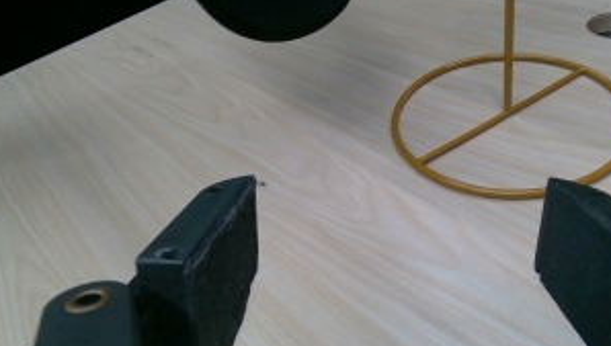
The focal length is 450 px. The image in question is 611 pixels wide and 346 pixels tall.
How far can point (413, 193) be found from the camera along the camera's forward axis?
0.27 metres

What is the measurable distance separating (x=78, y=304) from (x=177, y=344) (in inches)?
0.60

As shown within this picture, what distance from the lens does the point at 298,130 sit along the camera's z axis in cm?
34.7

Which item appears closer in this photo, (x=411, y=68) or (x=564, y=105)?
(x=564, y=105)

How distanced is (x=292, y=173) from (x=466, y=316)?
0.15 m

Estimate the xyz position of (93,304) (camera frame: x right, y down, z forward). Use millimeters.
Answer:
(-30, 19, 67)

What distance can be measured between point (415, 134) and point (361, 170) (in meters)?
0.05

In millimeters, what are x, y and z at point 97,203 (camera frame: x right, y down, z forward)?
(-150, 22, 343)

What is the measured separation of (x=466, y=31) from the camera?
39.5cm

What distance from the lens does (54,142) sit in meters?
0.43

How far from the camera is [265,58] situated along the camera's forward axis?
0.45 m

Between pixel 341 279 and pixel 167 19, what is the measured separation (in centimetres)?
49.3

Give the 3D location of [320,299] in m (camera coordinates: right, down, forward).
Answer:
(0.009, 0.066, 0.231)

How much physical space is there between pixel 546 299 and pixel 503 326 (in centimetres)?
2.5

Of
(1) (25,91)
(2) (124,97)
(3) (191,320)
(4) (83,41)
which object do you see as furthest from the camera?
(4) (83,41)

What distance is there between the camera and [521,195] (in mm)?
242

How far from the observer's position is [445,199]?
0.845ft

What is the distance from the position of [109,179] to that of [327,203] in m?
0.18

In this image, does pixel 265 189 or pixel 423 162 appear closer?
pixel 423 162

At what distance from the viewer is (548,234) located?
9.4 centimetres

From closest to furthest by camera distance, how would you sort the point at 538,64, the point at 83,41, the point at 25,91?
1. the point at 538,64
2. the point at 25,91
3. the point at 83,41

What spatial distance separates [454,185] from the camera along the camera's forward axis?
26.0 centimetres

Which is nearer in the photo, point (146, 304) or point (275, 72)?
point (146, 304)
